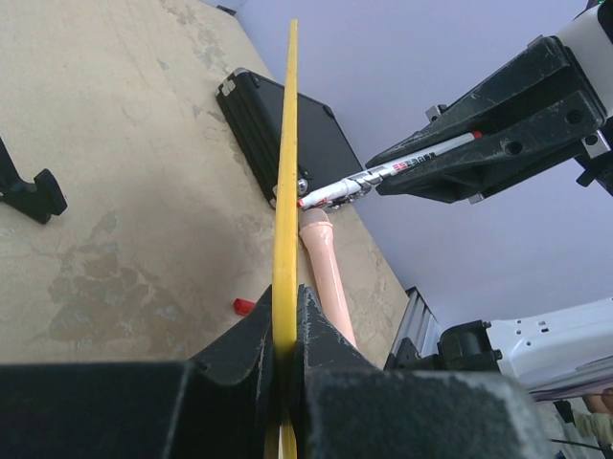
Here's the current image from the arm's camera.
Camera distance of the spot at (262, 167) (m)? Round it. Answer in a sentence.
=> The estimated depth of the spot at (262, 167) from the camera is 0.52 meters.
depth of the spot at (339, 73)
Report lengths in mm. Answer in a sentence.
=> The spot at (339, 73) is at a depth of 770 millimeters.
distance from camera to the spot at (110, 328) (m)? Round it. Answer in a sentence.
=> Measured from the camera, the spot at (110, 328) is 0.27 meters away.
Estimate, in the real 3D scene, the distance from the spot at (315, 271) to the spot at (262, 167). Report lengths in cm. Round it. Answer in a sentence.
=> From the spot at (315, 271) to the spot at (262, 167) it is 16 centimeters.
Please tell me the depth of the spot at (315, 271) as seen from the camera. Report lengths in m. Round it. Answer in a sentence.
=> From the viewpoint of this photo, the spot at (315, 271) is 0.51 meters away.
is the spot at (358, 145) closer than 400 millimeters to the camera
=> Nope.
